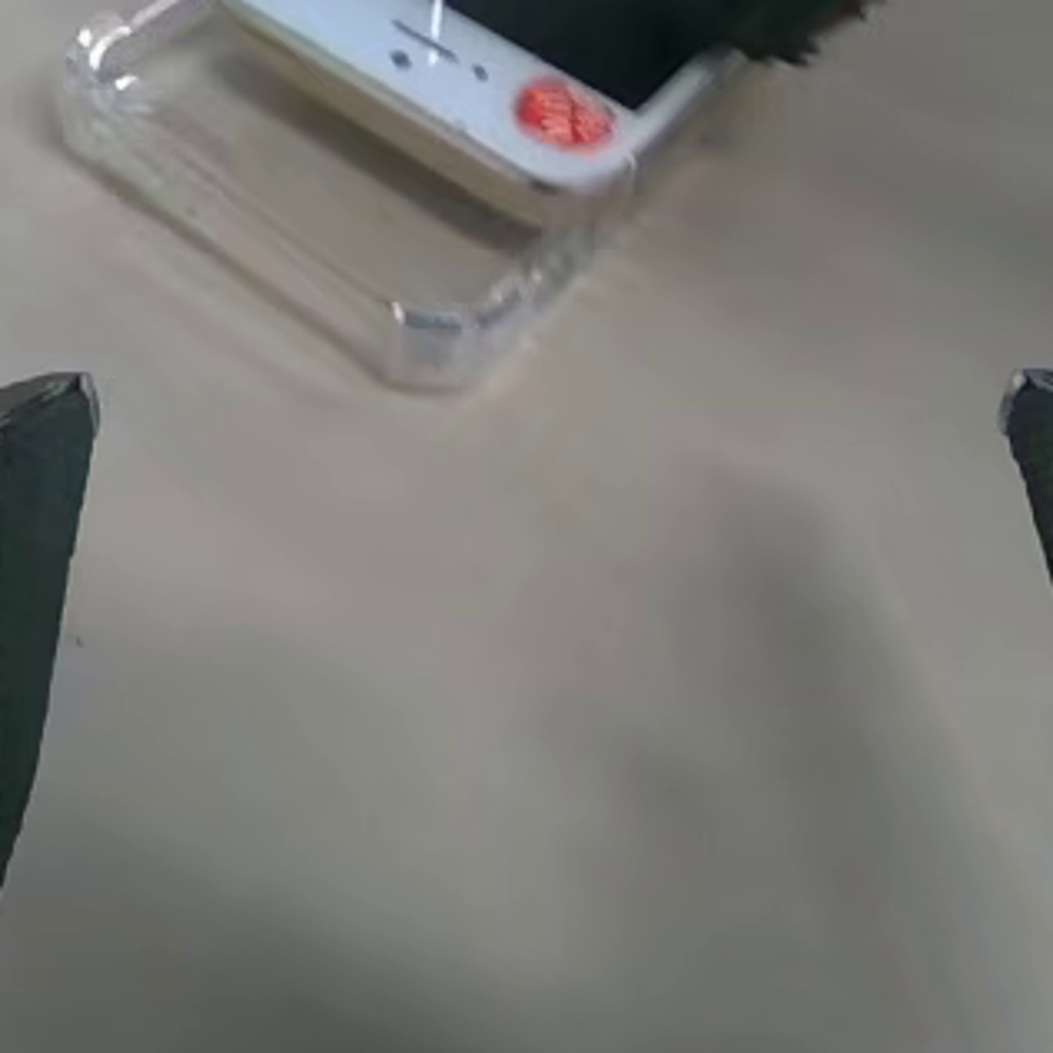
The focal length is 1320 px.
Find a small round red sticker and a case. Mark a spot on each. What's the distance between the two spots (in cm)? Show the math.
Small round red sticker: pixel (556, 114), depth: about 14.4 cm
Case: pixel (416, 274), depth: about 14.8 cm
Gap in the image plane: about 2.3 cm
Depth gap = 14.8 - 14.4 = 0.4 cm
Straight-line distance = sqrt(gap in the image plane^2 + depth gap^2) = sqrt(2.3^2 + 0.4^2) = 2.3 cm
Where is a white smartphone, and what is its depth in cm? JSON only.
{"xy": [476, 4], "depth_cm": 15.4}
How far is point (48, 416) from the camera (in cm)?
9.0
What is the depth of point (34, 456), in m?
0.088
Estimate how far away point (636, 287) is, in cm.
15.3
